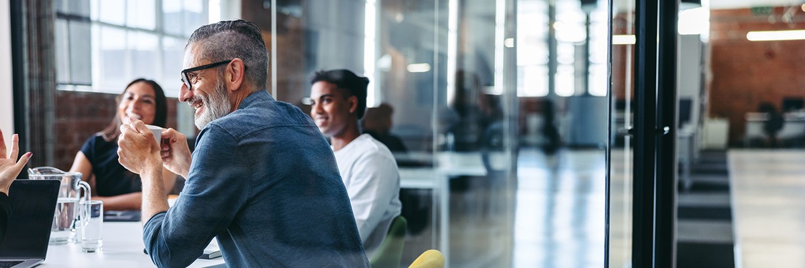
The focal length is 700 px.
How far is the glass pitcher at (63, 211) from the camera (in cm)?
212.1
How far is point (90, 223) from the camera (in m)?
1.93
